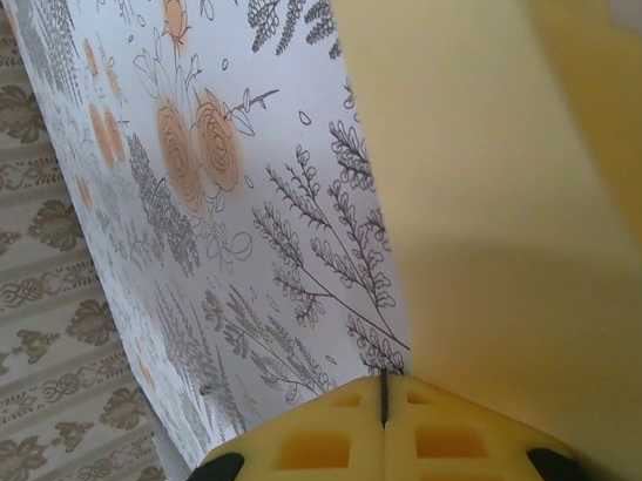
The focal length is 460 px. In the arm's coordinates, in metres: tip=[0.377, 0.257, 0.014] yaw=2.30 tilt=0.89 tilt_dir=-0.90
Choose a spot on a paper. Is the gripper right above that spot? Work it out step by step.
Paper: pixel (546, 320)
Spot straight below the gripper: (397, 390)
Error right in the image ≈ 0.030 m
Error up in the image ≈ 0.034 m
Image right, in the arm's axes = (cos(yaw), sin(yaw)) = (cos(2.30), sin(2.30)) = (-0.666, 0.746)
Image up, in the arm's axes = (-sin(yaw), cos(yaw)) = (-0.746, -0.666)
Move = error right × image right + error up × image up = 0.030 × (-0.666, 0.746) + 0.034 × (-0.746, -0.666) = (-0.045, 0.000) m
Target = tip + move = (0.377, 0.257) + (-0.045, 0.000) = (0.332, 0.257) m
Distance to move = √((-0.045)² + 0.000²) = 0.045 m
Lined up (within 0.02 m)? 0.045 ≥ 0.02, so no
